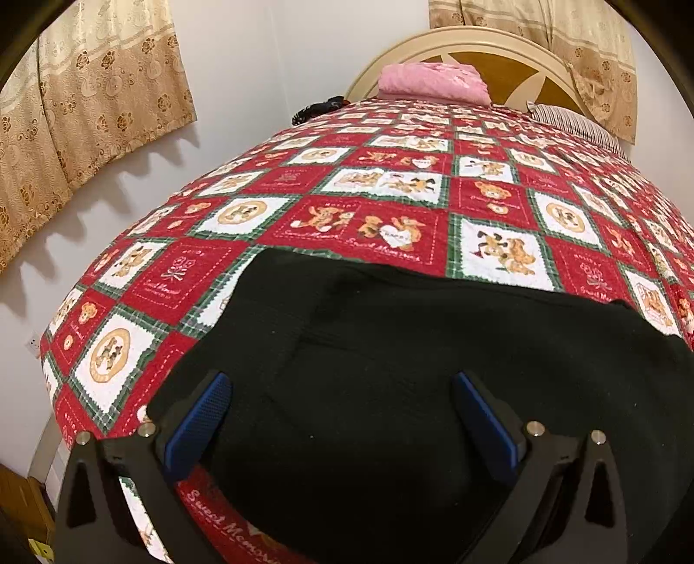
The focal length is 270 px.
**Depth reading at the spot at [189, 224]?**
Approximately 0.269 metres.

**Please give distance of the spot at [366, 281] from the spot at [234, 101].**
Approximately 1.730 metres.

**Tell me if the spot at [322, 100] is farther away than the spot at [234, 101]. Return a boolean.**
True

